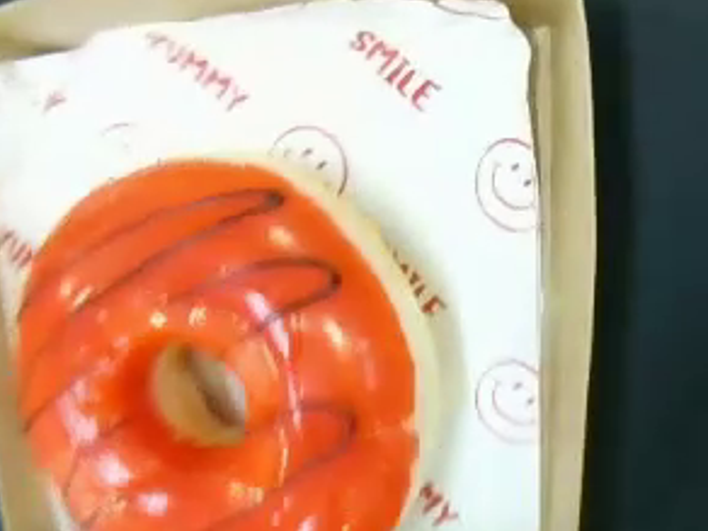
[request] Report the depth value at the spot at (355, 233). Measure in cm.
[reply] Approx. 16.0 centimeters
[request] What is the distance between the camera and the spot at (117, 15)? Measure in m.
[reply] Approx. 0.181 meters
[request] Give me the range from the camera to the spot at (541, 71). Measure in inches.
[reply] Approx. 6.4 inches
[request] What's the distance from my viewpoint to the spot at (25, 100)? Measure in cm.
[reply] Approx. 19.2 centimeters
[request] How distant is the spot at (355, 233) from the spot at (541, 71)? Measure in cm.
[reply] Approx. 4.7 centimeters
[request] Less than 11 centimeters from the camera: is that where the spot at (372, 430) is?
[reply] Nope
